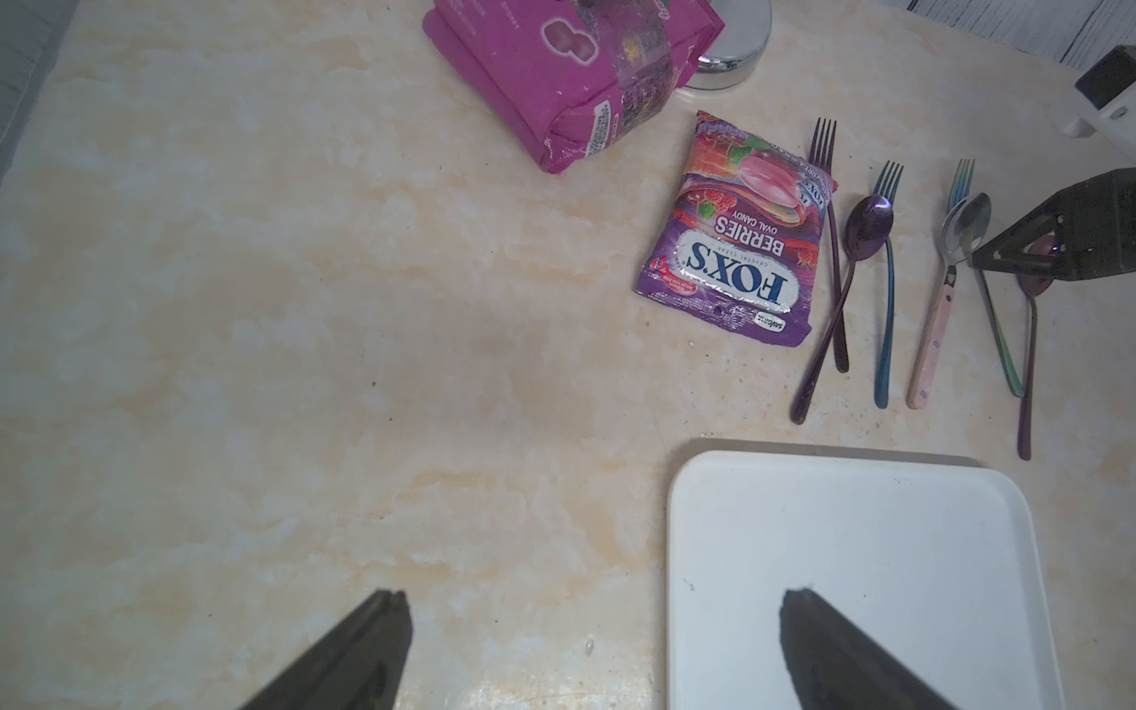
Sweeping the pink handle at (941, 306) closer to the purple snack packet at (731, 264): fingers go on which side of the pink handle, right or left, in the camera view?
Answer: Right
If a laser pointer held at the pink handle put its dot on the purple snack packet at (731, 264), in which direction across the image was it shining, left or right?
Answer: Left
